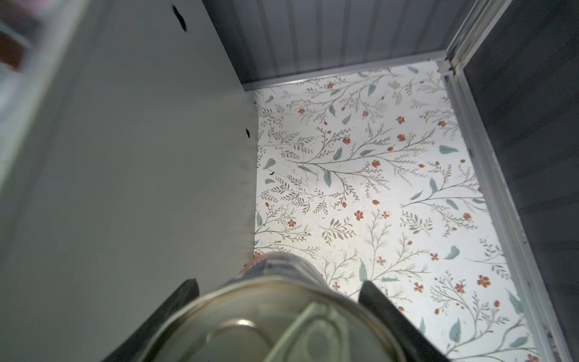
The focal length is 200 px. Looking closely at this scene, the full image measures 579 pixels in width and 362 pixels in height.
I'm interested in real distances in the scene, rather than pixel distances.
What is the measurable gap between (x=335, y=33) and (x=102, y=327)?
21.73 inches

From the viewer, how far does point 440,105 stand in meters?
0.42

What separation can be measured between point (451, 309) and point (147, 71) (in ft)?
1.58

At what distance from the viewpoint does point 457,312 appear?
307 millimetres

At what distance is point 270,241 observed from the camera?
0.40 meters

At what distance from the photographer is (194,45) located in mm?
240

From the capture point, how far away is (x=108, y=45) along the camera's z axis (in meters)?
0.14

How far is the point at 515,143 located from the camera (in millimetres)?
362

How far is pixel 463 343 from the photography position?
0.967ft

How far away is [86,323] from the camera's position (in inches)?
4.30

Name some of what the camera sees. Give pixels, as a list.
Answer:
- dark-blue can (276, 314)

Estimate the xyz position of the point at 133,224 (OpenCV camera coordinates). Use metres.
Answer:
(-0.102, 0.032, 0.143)

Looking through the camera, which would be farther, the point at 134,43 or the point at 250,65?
the point at 250,65

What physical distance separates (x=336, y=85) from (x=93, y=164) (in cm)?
48.6

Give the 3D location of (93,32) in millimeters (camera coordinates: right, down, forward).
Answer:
(-116, -84, 126)

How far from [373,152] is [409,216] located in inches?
5.17

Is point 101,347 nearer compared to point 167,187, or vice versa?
point 101,347

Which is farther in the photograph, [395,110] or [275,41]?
[275,41]
